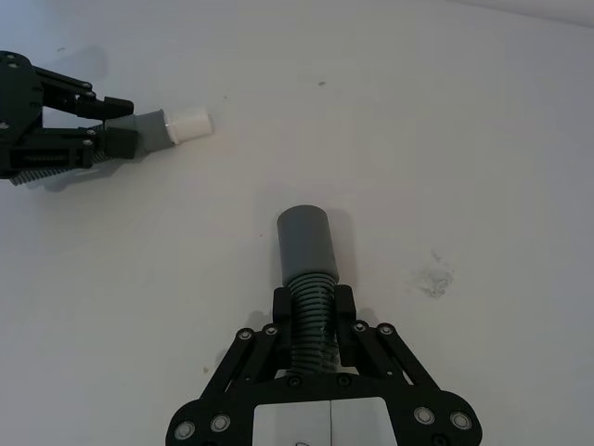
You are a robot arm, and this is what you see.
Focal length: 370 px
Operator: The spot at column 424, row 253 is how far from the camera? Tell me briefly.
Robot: I'd estimate 20.8 cm.
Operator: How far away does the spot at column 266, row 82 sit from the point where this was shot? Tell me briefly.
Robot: Depth: 28.7 cm.
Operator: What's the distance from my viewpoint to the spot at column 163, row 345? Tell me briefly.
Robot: Roughly 19.7 cm.
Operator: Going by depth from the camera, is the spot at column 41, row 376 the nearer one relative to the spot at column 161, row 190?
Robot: yep
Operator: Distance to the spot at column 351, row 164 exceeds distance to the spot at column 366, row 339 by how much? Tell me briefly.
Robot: 9.9 cm behind.
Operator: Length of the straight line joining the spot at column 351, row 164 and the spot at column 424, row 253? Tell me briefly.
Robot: Estimated: 7.4 cm.
